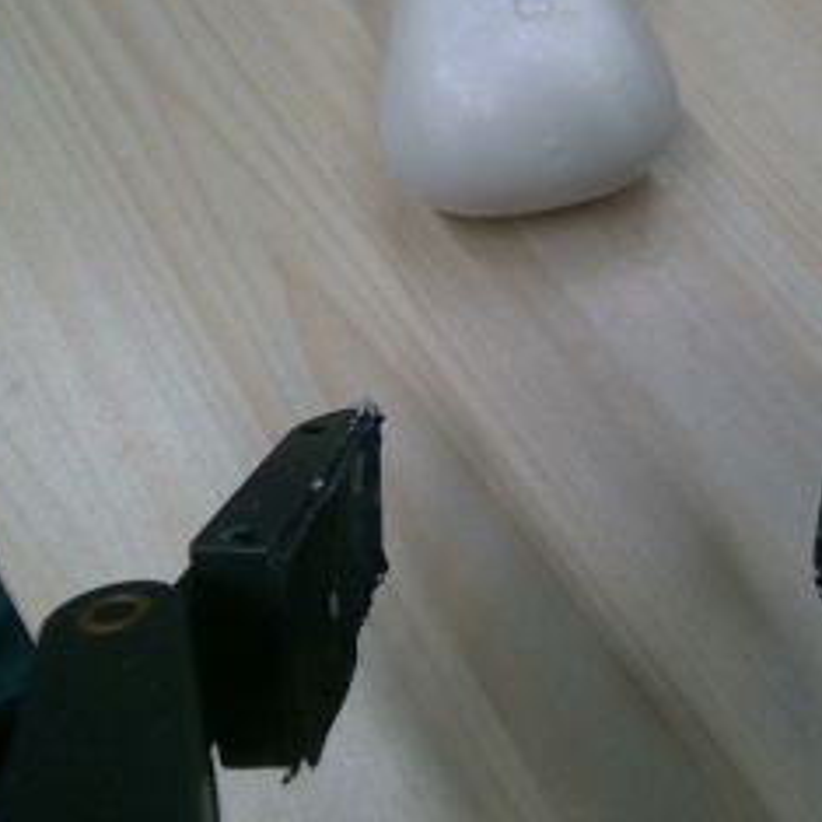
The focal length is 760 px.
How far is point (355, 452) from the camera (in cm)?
8.6
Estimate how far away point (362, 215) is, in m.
0.147
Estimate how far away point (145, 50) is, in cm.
15.7
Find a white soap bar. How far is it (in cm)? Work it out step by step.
Location: (529, 89)
Opposite edges: (383, 99), (676, 99)
Span in the image = 676 − 383 = 293 px
Physical span ≈ 4.8 cm
Distance from the camera = focal length × physical span / span in the image = 760 × 4.8 / 293 = 12.5 cm
